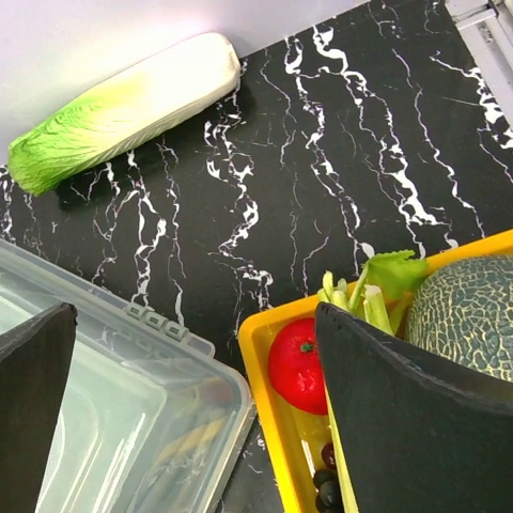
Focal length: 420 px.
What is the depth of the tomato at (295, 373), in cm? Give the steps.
Actual size ~ 6.6 cm
Edges: (288, 325), (301, 409)
Size in pixels = sqrt((301 - 288)**2 + (409 - 325)**2) = 85 px
Depth = focal length * actual size / size in pixels = 420 * 6.6 / 85 = 32.6 cm
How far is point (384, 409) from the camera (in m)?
0.095
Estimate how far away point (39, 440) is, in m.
0.114
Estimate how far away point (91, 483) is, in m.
0.215
